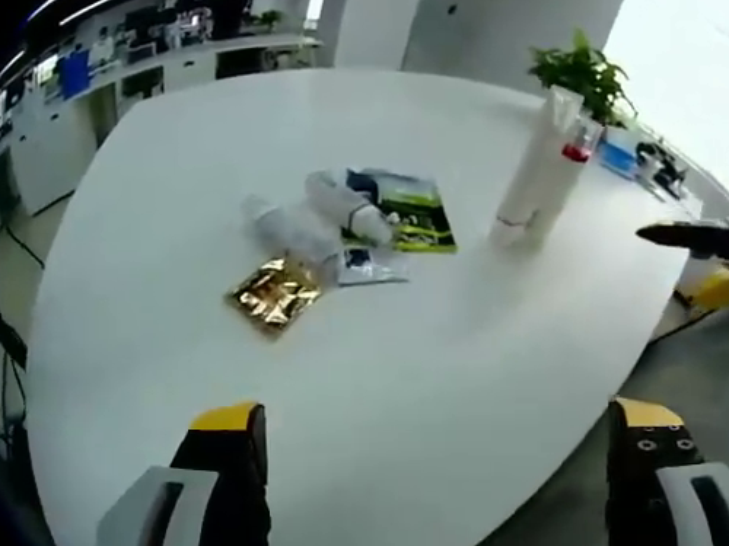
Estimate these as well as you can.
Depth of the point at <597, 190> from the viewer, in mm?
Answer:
513
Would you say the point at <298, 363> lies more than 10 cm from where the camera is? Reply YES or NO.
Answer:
YES
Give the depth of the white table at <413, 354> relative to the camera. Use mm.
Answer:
224
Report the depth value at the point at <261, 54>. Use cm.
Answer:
242.2
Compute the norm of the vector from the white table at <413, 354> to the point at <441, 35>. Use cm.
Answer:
348.2
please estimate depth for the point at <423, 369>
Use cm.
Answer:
21.6
